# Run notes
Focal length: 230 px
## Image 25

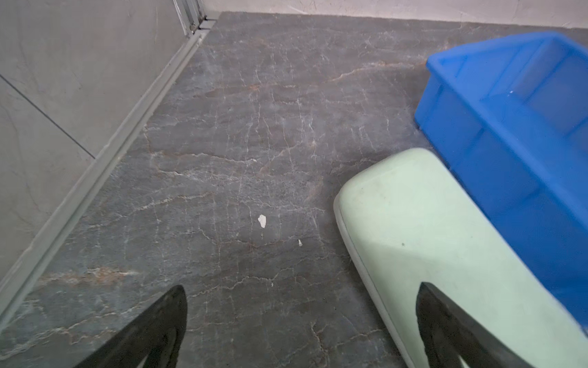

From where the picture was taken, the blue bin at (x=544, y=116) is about 21 cm away.
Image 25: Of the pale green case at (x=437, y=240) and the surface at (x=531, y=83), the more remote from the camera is the surface at (x=531, y=83).
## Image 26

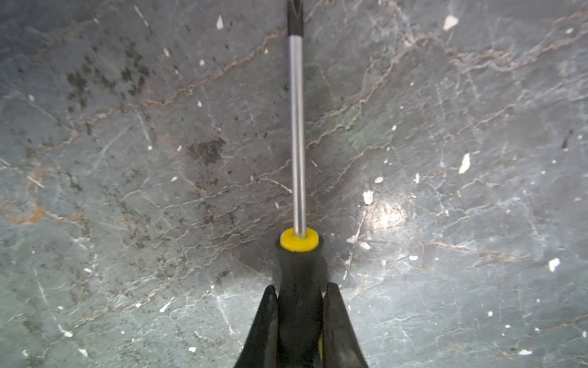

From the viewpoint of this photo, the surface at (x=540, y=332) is 10 cm away.
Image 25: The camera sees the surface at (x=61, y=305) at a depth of 17 cm.
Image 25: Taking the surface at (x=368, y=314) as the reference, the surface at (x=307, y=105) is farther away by 10 cm.
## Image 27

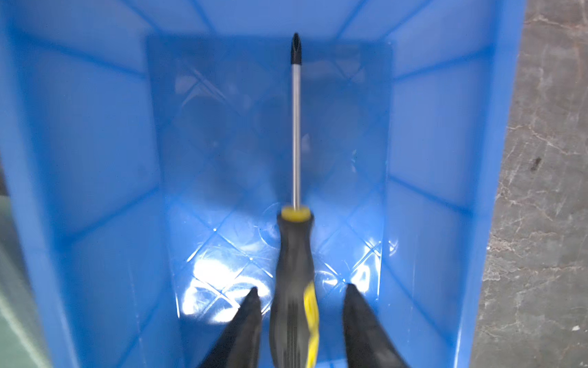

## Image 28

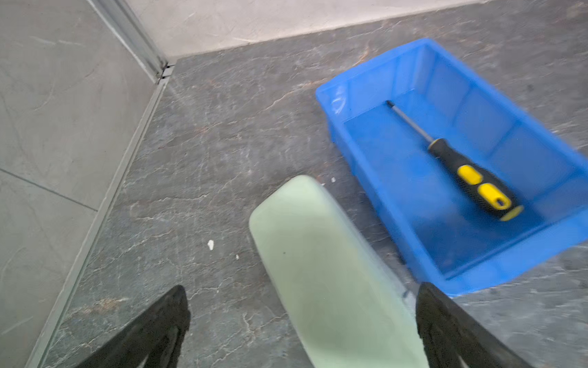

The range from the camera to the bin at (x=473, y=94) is 20 cm.
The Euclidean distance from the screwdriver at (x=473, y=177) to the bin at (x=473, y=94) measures 7 cm.
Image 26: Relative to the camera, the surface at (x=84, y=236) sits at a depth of 9 cm.
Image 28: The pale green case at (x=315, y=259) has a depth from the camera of 18 cm.
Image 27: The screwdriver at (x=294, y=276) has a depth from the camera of 11 cm.
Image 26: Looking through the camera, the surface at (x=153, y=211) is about 9 cm away.
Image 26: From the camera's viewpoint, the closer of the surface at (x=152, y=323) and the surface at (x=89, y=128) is the surface at (x=89, y=128).
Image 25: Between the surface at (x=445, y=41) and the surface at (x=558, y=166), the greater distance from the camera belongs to the surface at (x=445, y=41).
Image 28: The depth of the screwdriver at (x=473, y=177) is 19 cm.
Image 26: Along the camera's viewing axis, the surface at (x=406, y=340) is 10 cm out.
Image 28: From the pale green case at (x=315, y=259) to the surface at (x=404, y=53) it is 21 cm.
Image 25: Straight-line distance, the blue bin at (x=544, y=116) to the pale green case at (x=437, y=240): 21 cm.
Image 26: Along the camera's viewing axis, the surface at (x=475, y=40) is 6 cm out.
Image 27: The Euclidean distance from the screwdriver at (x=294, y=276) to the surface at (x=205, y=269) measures 5 cm.
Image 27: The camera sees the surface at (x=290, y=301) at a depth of 11 cm.
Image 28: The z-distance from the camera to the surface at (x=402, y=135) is 25 cm.
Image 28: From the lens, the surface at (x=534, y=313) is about 17 cm away.
